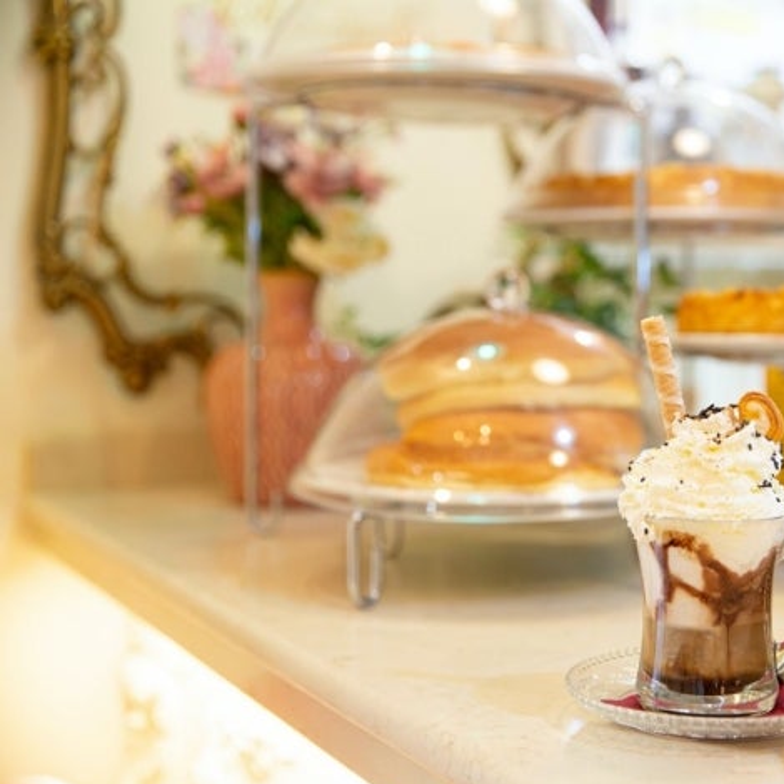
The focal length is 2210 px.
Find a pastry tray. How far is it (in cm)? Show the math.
Position in the image: (441, 85)
Edge pixels: (251, 79), (621, 89)
Apparent span = sqrt((621 - 251)^2 + (89 - 79)^2) = 370 px
Real span ≈ 28.0 cm
Depth = focal length * real span / apparent span = 2210 * 28.0 / 370 = 167.2 cm
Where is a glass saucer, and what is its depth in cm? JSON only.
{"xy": [621, 684], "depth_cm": 125.3}
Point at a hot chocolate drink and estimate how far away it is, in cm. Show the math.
Position in the image: (711, 551)
Edge pixels: (661, 321), (721, 711)
Apparent span = sqrt((721 - 661)^2 + (711 - 321)^2) = 395 px
Real span ≈ 21.5 cm
Depth = focal length * real span / apparent span = 2210 * 21.5 / 395 = 120.3 cm
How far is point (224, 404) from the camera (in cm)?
201.5
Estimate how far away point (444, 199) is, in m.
2.335
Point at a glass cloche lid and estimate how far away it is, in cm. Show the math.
Position in the image: (484, 421)
Edge pixels: (307, 454), (644, 394)
Apparent span = sqrt((644 - 307)^2 + (454 - 394)^2) = 342 px
Real span ≈ 24.6 cm
Depth = focal length * real span / apparent span = 2210 * 24.6 / 342 = 159.0 cm
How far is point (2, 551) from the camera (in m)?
2.060
